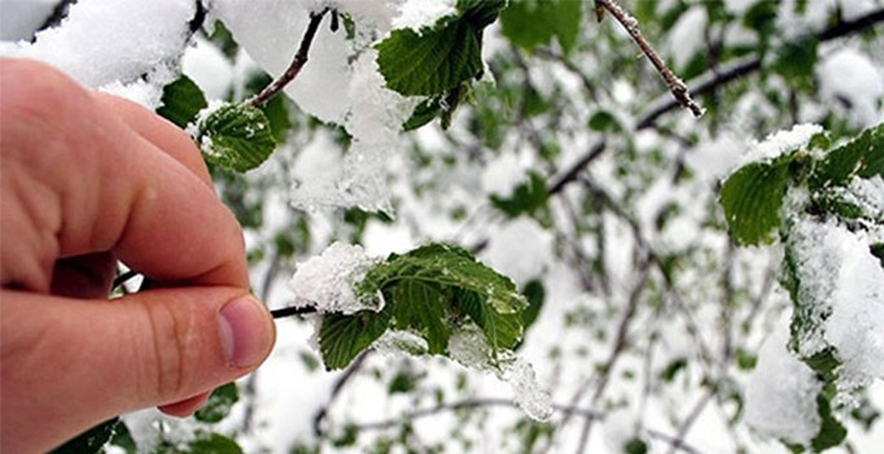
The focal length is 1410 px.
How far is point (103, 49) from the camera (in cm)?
34.6
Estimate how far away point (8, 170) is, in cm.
24.7
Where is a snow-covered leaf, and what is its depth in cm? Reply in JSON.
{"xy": [755, 200], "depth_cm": 36.6}
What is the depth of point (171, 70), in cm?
35.3
